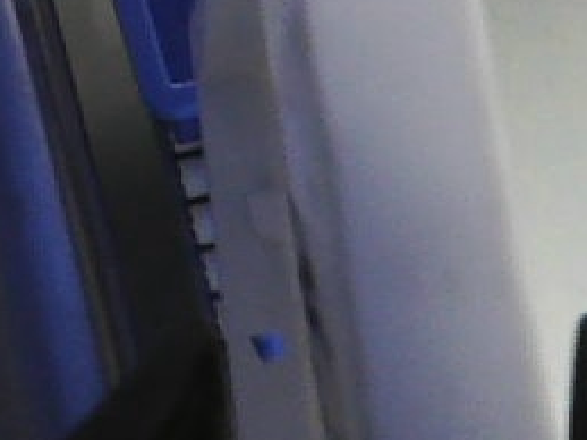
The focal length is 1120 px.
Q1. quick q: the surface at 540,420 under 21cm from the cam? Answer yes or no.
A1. yes

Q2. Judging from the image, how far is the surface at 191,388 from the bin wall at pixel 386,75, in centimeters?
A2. 3.4cm

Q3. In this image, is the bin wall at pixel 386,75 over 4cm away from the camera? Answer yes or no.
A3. yes

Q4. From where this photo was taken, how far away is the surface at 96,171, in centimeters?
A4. 31.8cm

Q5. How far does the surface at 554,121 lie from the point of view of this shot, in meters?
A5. 0.328m

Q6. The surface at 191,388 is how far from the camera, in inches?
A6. 4.0in

